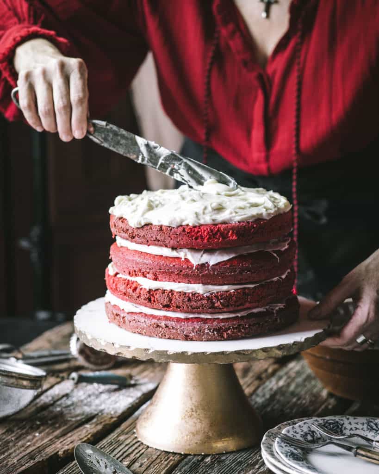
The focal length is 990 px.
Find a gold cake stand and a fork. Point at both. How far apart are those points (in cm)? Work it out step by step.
Gold cake stand: at (197, 381), depth ~ 107.6 cm
Fork: at (339, 436), depth ~ 98.6 cm
Offset in the image plane ~ 14.8 cm
Depth offset = 107.6 - 98.6 = 9.0 cm
Straight-line distance = sqrt(offset in the image plane**2 + depth offset**2) = sqrt(14.8**2 + 9.0**2) = 17.3 cm
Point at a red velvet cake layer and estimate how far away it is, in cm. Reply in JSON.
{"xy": [204, 324], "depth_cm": 103.4}
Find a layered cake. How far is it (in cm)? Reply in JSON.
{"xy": [201, 262], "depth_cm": 102.5}
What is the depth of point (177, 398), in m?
1.078
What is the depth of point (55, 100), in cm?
109.3
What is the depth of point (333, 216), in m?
1.460
